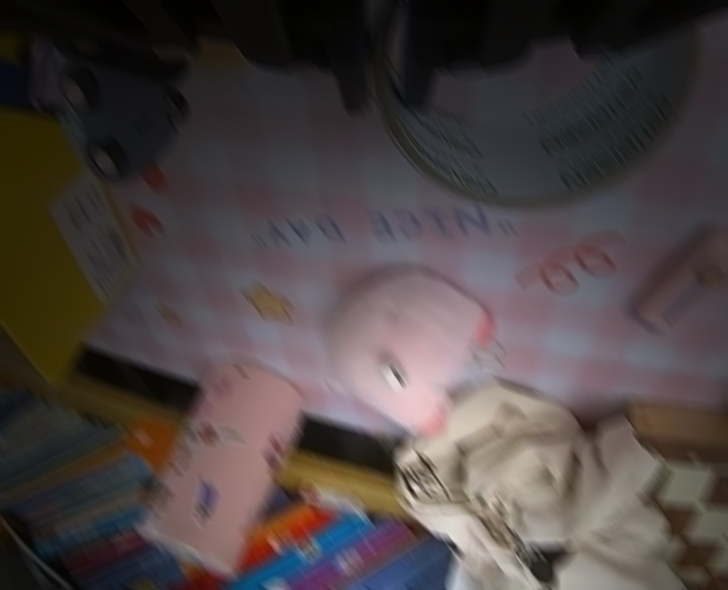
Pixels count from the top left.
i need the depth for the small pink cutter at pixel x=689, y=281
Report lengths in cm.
26.4
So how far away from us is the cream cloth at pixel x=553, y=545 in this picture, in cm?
35.3
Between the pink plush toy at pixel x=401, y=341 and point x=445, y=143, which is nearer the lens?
point x=445, y=143
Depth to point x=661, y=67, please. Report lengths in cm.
13.2
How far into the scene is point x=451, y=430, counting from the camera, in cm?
42.3
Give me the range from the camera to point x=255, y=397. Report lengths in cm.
46.8
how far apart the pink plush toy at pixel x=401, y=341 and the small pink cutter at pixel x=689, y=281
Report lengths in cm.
14.5
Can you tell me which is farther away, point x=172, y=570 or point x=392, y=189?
point x=172, y=570
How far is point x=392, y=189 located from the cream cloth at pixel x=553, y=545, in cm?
24.5
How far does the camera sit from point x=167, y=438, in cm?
55.8
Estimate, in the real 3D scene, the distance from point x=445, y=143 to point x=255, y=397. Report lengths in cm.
35.6
